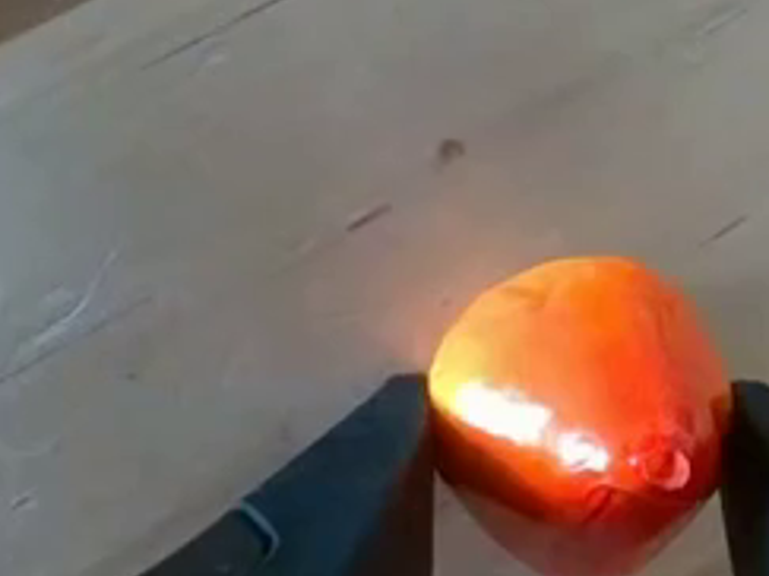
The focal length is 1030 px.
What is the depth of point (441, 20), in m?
0.11
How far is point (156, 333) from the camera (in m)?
0.10
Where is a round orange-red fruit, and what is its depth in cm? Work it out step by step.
Pixel: (577, 381)
Endpoints: (477, 514), (688, 304)
Span in pixels = sqrt((688 - 477)^2 + (514 - 304)^2) = 298 px
True span ≈ 2.8 cm
Depth = focal length * true span / span in pixels = 1030 * 2.8 / 298 = 9.7 cm
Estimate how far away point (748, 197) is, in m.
0.12
